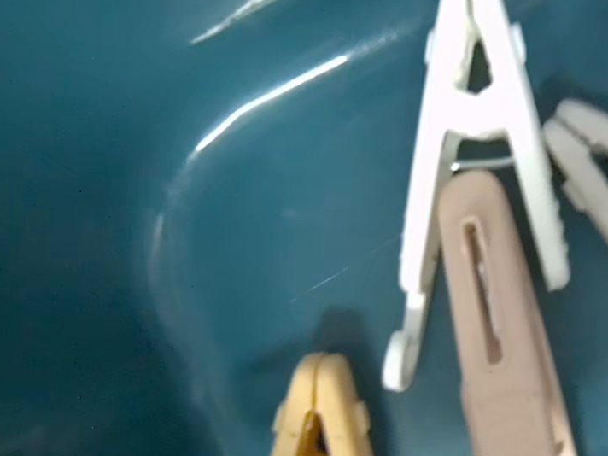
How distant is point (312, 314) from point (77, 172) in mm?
47

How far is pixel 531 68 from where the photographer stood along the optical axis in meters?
0.107

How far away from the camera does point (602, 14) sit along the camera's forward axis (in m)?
0.102

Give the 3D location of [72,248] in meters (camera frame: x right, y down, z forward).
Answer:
(-0.040, 0.005, 0.129)

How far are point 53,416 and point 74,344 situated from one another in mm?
13

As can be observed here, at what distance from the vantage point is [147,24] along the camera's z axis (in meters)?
0.113

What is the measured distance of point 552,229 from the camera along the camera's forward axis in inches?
3.83

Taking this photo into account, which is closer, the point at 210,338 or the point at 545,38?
the point at 545,38

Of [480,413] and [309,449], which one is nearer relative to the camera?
[480,413]

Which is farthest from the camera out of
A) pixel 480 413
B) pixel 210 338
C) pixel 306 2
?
pixel 210 338

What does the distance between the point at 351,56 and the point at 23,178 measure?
0.195 ft

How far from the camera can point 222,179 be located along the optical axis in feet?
0.451

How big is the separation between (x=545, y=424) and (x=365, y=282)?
0.161 ft

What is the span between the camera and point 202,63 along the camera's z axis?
0.409 ft

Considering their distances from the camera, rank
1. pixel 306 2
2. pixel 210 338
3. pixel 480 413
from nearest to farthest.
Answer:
pixel 480 413 → pixel 306 2 → pixel 210 338

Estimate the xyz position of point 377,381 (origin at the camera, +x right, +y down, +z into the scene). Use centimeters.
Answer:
(1.5, 3.0, 12.3)

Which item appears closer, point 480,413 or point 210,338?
point 480,413

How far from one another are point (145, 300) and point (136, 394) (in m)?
0.019

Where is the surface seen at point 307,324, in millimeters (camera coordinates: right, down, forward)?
(1, 19, 130)

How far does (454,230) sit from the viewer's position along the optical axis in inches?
4.06

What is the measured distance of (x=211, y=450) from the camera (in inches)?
5.35

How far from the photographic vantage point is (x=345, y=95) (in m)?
0.126

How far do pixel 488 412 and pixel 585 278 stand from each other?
0.033 m
